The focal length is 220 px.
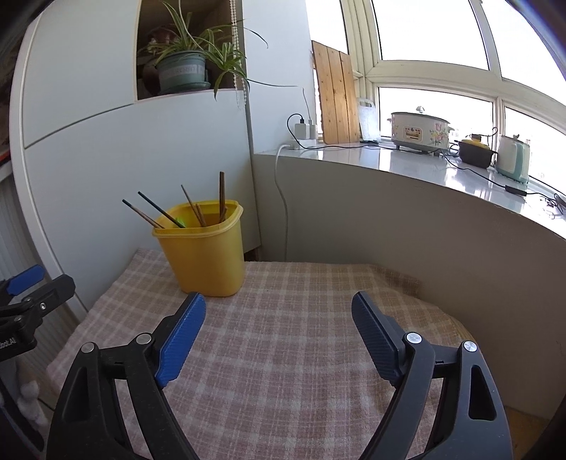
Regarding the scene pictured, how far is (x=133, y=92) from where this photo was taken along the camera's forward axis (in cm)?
33.2

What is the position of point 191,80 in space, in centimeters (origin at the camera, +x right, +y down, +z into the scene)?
(-22.5, -39.4, 41.7)

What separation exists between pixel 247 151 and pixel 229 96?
17.7 cm

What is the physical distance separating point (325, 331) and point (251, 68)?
670mm

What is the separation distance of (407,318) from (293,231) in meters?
0.382

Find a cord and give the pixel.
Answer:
[286,221]

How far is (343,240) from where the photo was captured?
18.50 inches

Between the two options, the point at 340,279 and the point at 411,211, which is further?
the point at 340,279

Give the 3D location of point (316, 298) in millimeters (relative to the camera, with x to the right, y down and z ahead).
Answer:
(61, 103, 346)

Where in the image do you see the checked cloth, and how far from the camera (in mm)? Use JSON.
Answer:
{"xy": [283, 336], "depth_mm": 282}

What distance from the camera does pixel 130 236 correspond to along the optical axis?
0.456 meters

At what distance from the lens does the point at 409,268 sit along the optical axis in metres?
0.364

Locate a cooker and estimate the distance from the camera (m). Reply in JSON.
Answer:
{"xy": [419, 131], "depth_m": 0.605}

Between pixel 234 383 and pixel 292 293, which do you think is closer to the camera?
pixel 234 383

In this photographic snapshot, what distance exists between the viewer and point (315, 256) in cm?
55.6

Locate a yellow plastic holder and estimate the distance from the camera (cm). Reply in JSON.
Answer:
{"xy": [205, 253], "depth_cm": 30.7}

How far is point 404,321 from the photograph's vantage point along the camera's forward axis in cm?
26.9

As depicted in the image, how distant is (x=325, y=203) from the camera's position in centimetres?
47.1

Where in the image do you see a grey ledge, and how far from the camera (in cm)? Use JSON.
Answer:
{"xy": [407, 198], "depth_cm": 32.5}

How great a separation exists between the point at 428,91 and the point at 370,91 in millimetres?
319

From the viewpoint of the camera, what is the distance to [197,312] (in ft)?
0.327

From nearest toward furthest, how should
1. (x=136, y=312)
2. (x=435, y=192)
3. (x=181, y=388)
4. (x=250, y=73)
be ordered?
1. (x=181, y=388)
2. (x=435, y=192)
3. (x=136, y=312)
4. (x=250, y=73)
